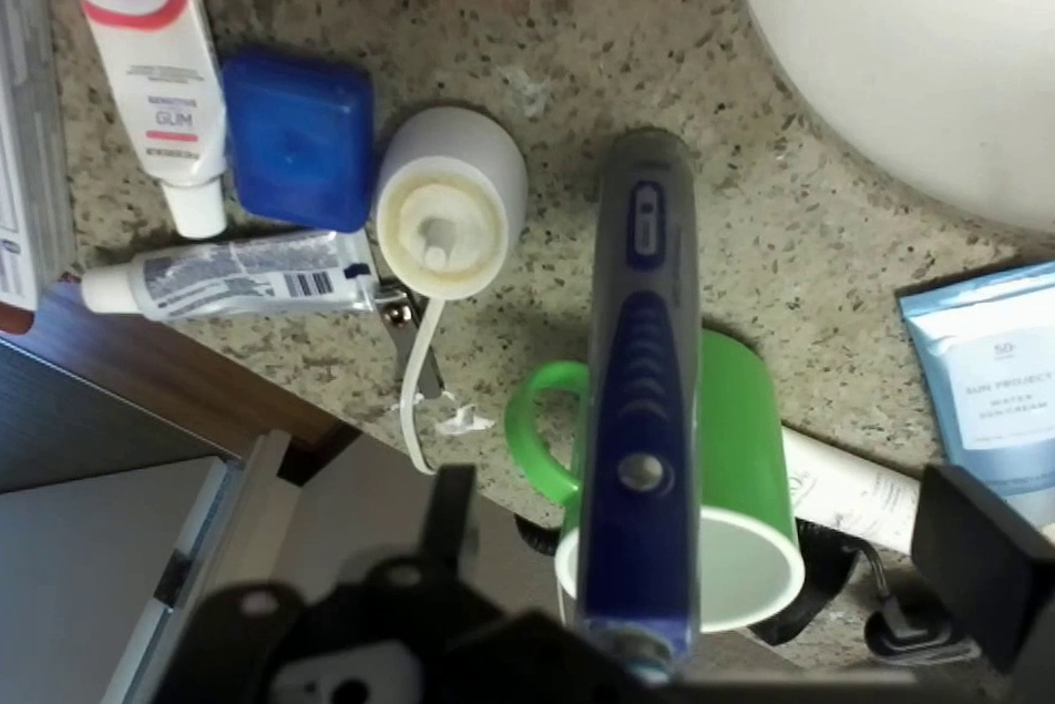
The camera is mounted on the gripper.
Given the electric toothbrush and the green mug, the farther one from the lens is the green mug.
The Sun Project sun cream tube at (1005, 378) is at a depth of 0.283 metres.
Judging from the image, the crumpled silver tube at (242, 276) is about 0.102 metres long.
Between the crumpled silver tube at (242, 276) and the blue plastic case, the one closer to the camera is the blue plastic case.
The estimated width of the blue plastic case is 0.042 metres.
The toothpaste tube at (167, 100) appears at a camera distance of 0.236 metres.
